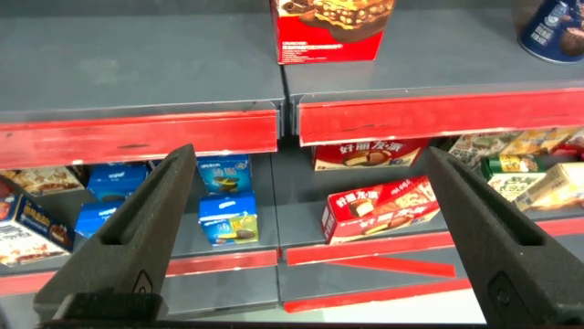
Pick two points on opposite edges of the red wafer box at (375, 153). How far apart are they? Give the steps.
Actual size ≈ 26.6 cm
Endpoints: (313, 157), (420, 151)
Size in the image = √((420 - 313)² + (157 - 151)²) = 107 px
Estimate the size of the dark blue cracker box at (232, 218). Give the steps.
Actual size ≈ 10.2 cm
Endpoints: (199, 222), (256, 216)
Size in the image = √((256 - 199)² + (222 - 216)²) = 57 px
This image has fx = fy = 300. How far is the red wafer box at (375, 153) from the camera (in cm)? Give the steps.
Distance = focal length · actual size / size in the image = 300 · 26.6 / 107 = 74.6 cm
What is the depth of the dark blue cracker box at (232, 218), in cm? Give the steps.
Distance = focal length · actual size / size in the image = 300 · 10.2 / 57 = 53.7 cm
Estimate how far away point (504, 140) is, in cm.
63.1
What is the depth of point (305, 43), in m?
0.274
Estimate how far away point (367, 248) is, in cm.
67.0
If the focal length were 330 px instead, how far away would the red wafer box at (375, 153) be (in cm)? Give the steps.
Distance = focal length · actual size / size in the image = 330 · 26.6 / 107 = 82.0 cm
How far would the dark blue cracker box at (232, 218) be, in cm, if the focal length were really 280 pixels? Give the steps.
Distance = focal length · actual size / size in the image = 280 · 10.2 / 57 = 50.1 cm
